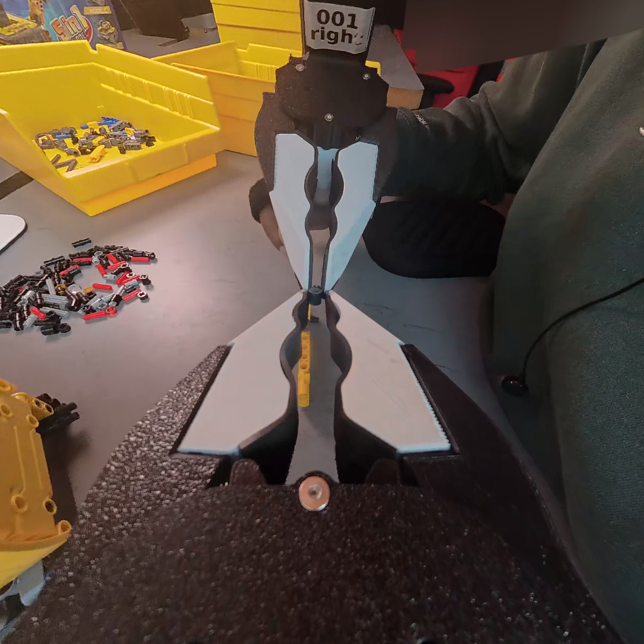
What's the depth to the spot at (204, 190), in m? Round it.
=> The camera is separated from the spot at (204, 190) by 0.37 metres.
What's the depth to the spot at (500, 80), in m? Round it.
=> The camera is separated from the spot at (500, 80) by 0.29 metres.
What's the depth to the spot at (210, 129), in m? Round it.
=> The camera is separated from the spot at (210, 129) by 0.36 metres.
